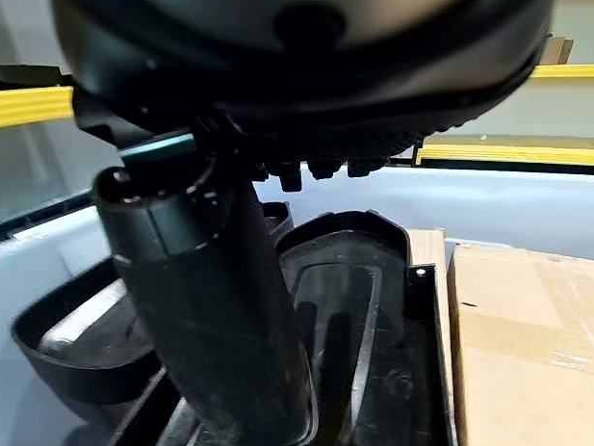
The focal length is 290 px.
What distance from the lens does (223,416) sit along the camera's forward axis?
0.284 feet

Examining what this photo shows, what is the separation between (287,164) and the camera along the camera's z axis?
0.271ft

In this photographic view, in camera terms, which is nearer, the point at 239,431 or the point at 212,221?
the point at 212,221

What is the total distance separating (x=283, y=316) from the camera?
8.7 cm

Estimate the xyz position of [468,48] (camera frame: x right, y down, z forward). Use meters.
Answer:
(0.025, -0.026, 0.044)

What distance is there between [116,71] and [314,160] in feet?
0.151

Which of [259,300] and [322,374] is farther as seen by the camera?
[322,374]

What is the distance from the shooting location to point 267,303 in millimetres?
80

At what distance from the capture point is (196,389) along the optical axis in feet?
0.268

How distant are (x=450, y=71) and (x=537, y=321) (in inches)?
10.64

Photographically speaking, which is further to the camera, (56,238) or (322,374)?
(56,238)

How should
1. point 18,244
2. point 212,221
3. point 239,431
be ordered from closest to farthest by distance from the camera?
point 212,221, point 239,431, point 18,244

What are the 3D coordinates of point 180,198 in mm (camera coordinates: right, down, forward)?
(-24, -5, 61)

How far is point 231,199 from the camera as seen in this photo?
68mm

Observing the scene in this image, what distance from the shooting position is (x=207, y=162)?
0.064 metres

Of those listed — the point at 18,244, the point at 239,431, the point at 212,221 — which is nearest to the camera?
the point at 212,221

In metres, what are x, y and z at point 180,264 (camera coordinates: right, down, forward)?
(-0.026, 0.009, 0.065)

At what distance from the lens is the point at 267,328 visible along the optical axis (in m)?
0.081

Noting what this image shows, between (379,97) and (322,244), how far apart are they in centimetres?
22.2

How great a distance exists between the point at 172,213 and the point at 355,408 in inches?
5.52

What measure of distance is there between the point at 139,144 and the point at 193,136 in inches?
0.47

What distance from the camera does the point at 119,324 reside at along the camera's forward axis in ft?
0.768

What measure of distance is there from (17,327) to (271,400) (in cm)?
22.9
